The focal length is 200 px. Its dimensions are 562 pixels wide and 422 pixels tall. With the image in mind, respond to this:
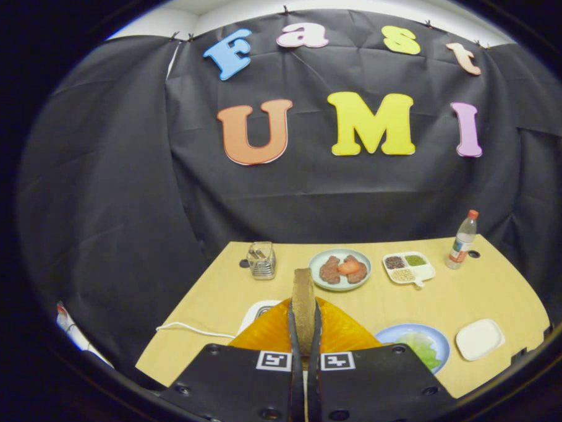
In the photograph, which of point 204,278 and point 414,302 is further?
point 204,278

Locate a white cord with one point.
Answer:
(190, 327)

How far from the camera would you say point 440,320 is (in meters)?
0.30

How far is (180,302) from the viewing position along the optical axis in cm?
49.9

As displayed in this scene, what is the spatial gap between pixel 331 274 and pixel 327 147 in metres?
0.55

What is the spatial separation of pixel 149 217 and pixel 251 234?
482 millimetres

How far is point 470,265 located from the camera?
0.43 metres

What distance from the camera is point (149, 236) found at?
0.68 m

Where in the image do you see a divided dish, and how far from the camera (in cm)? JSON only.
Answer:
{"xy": [408, 267], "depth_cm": 51.5}

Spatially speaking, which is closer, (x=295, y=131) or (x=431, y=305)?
(x=431, y=305)

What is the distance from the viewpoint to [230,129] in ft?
2.49

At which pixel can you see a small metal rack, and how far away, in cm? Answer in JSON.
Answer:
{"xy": [261, 260], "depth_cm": 57.6}

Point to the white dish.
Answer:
[479, 339]

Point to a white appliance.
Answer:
[258,312]

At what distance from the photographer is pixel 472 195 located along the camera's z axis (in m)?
0.63

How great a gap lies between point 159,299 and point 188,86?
1.08 metres

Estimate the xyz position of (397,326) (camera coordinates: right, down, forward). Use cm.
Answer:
(24.6, 30.2, 31.5)

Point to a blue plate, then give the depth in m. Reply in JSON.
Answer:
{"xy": [399, 330], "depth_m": 0.306}

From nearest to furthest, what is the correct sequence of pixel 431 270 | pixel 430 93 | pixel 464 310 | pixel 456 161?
pixel 464 310 < pixel 431 270 < pixel 430 93 < pixel 456 161

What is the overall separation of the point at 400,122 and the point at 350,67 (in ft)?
1.16

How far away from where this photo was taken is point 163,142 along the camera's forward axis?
709 millimetres

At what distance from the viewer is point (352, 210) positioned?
813 mm

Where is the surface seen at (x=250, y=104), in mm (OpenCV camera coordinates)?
(-147, -507, 719)
